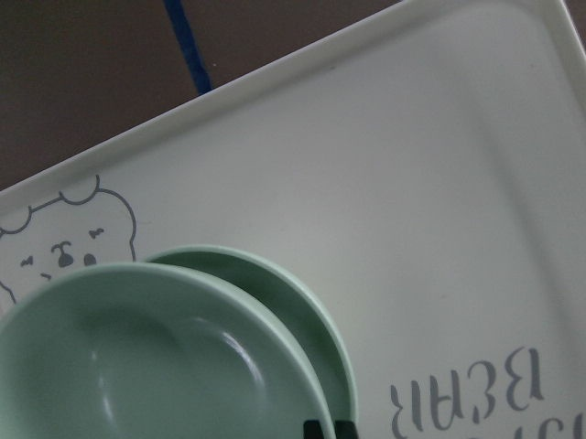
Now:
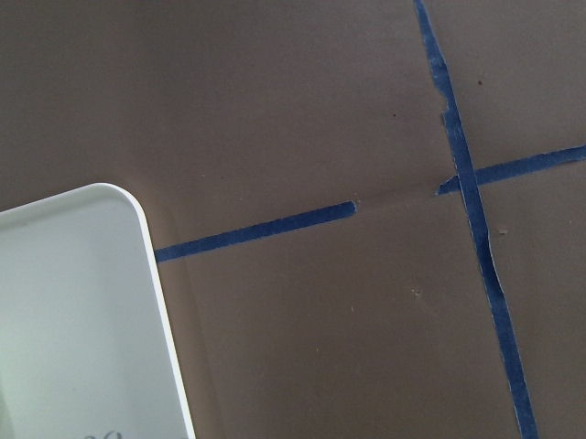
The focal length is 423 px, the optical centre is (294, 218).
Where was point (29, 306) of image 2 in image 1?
[350, 188]
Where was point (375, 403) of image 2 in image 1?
out of view
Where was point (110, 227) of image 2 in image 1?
[480, 43]
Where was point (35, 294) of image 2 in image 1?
[357, 167]
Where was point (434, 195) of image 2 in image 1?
out of view
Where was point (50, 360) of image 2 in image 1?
[396, 261]
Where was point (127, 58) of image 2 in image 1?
out of view
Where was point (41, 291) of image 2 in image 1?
[368, 161]
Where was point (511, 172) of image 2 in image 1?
out of view
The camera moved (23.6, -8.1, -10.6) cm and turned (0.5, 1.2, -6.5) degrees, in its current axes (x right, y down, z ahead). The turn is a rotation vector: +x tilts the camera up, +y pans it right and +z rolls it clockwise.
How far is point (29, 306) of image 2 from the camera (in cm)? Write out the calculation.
Match in image 1: (350, 188)
Lens distortion: small
With the camera's turn undone = (350, 188) rotated by (-0.5, -1.2, 6.5) degrees = (344, 198)
Disparity in x = 344 - 29 = 315 px
Pixels from centre = 344 - 294 = 50 px
Depth = (focal length · move right - pixels from centre · move ahead) / disparity = (423 · 23.6 - 50 · (-10.6)) / 315 = (9982.8 - (-530)) / 315 = 10512.8 / 315 = 33.4 cm
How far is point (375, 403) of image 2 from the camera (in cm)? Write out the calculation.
Match in image 1: out of view, so can't triangulate
Depth by eye ≈ 28.0 cm
